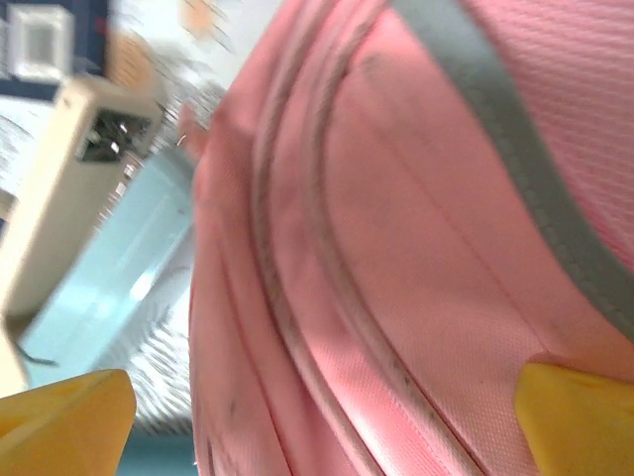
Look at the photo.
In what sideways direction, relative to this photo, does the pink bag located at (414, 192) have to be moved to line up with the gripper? Left.
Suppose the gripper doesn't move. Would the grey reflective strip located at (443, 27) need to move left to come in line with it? Yes.
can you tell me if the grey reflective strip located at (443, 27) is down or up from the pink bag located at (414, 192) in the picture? Up.
